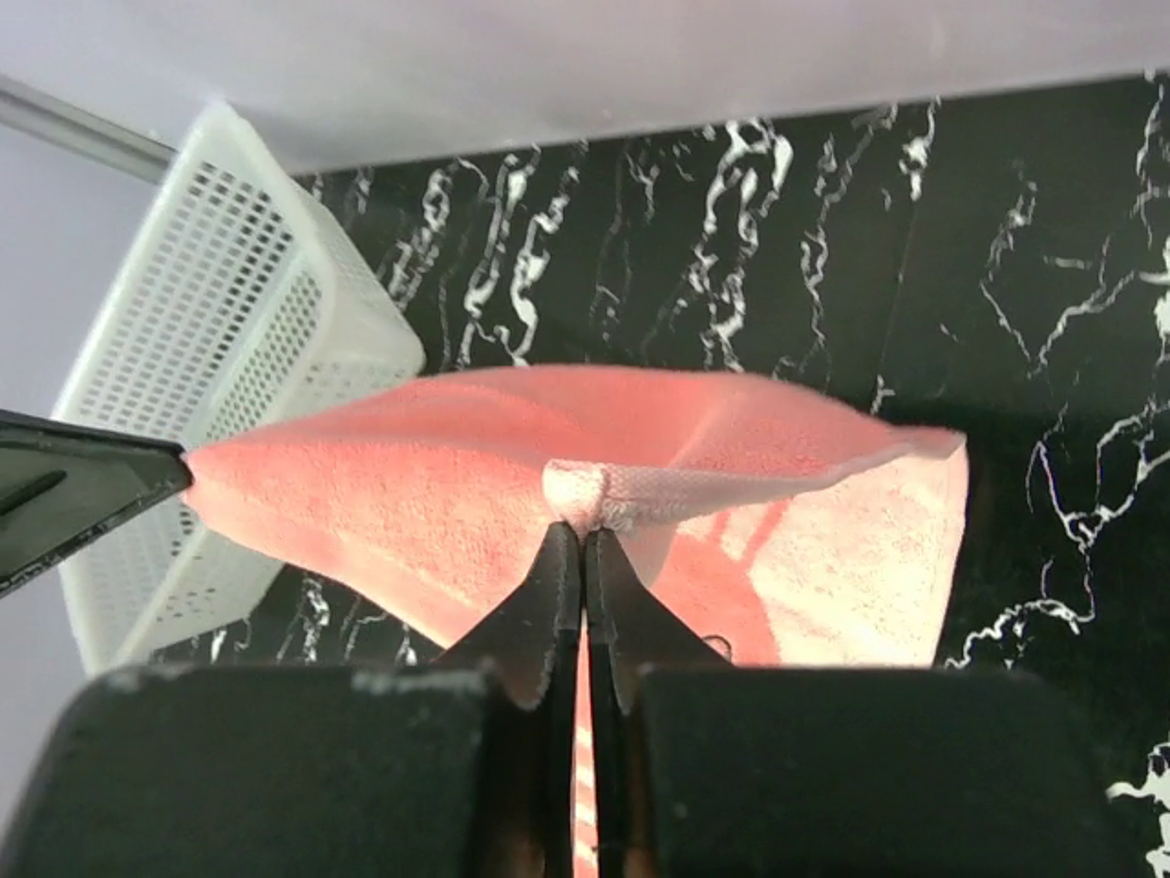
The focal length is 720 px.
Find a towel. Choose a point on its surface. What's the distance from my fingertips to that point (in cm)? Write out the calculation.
Where the fingertips would meet: at (583, 540), depth ≈ 14.9 cm
Towel: at (794, 522), depth ≈ 31.6 cm
Forward = object depth - fingertip depth = 31.6 - 14.9 = 16.7 cm
Right of the fingertips ≈ 9.1 cm
Down from the fingertips ≈ 1.4 cm
Total distance = sqrt(forward^2 + right^2 + down^2) = sqrt(16.7^2 + 9.1^2 + 1.4^2) = 19.1 cm
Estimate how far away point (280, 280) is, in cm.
59.2
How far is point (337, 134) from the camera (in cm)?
50.9
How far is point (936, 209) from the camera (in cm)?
30.1
